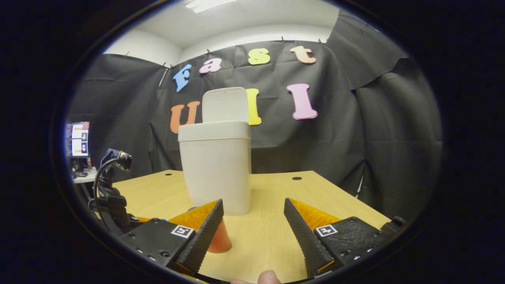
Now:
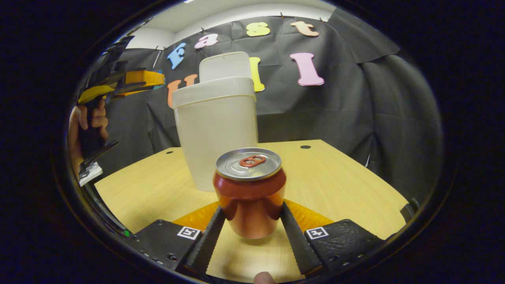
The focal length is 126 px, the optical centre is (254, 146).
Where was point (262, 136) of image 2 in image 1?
[256, 167]
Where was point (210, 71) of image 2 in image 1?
[212, 103]
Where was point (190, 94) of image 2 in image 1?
[193, 132]
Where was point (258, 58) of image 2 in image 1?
[257, 90]
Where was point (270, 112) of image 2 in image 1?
[265, 145]
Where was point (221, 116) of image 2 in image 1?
[219, 155]
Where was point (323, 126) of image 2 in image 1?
[315, 158]
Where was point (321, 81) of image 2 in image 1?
[314, 114]
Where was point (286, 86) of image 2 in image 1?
[281, 120]
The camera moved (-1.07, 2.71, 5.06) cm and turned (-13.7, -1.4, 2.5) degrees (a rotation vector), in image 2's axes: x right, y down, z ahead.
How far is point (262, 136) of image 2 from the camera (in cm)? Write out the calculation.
Match in image 1: (256, 167)
Lens distortion: small
Without the rotation = (256, 167) rotated by (13.7, 1.4, -2.5) degrees = (259, 137)
Shift in x = 259 - 262 = -3 px, too small to triangulate
Estimated depth ~ 78.1 cm
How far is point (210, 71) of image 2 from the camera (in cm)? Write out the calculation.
Match in image 1: (212, 103)
Lens distortion: too large to triangulate
Estimated depth ~ 37.1 cm
